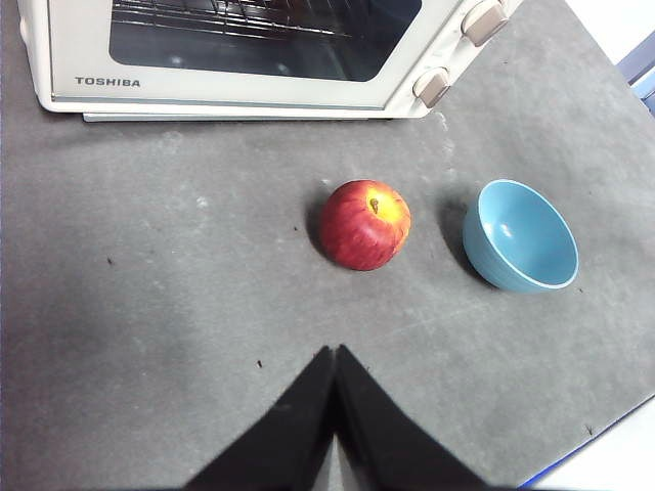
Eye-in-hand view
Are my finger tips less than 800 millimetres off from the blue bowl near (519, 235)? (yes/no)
yes

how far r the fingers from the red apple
245 millimetres

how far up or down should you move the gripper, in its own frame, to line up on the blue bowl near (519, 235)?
98 millimetres down

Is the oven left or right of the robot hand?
left

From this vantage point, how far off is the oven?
355 millimetres

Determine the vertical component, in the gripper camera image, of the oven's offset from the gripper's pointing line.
85 millimetres up

